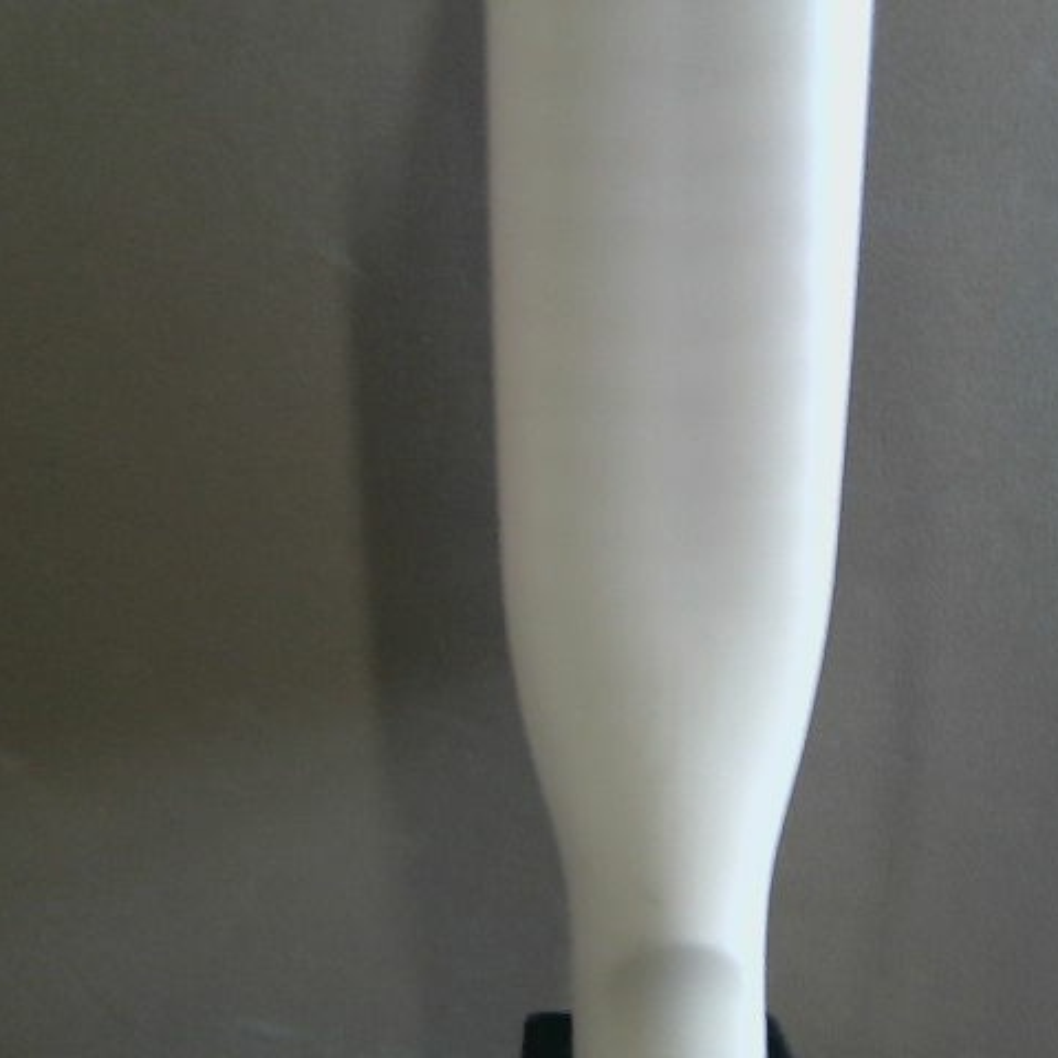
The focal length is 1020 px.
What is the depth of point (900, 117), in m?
0.178
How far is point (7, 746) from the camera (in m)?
0.187
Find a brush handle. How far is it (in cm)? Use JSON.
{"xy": [677, 137], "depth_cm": 11.0}
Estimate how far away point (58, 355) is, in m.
0.179
